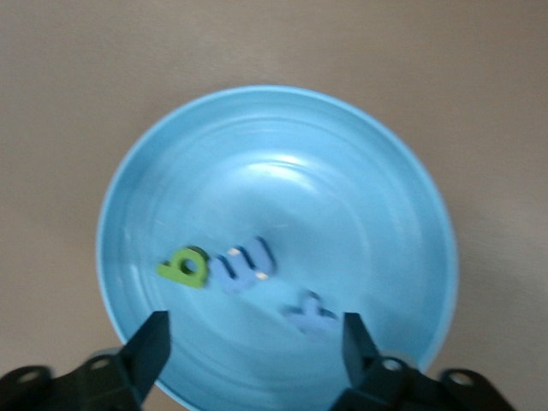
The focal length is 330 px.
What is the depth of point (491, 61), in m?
0.18
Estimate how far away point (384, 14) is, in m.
0.18
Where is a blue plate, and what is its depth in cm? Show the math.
Pixel: (360, 180)
Opposite edges: (97, 248), (456, 248)
Apparent size = 456 - 97 = 359 px
True size ≈ 19.8 cm
Depth = focal length · true size / apparent size = 330 · 19.8 / 359 = 18.2 cm
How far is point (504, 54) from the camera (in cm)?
17.4
